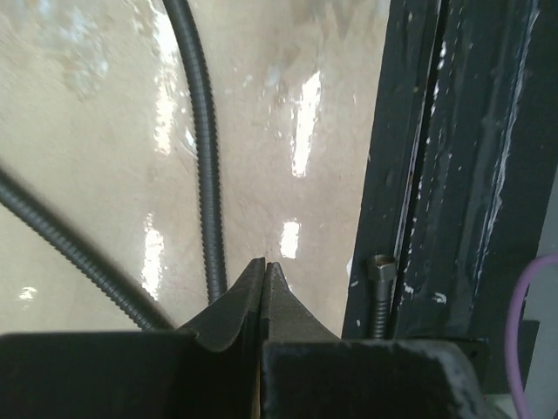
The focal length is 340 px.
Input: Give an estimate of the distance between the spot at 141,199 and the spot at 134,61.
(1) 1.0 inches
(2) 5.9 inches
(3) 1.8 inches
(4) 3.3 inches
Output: (4) 3.3 inches
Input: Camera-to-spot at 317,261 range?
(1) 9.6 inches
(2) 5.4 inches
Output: (1) 9.6 inches
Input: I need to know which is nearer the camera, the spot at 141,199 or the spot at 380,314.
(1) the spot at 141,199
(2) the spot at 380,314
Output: (1) the spot at 141,199
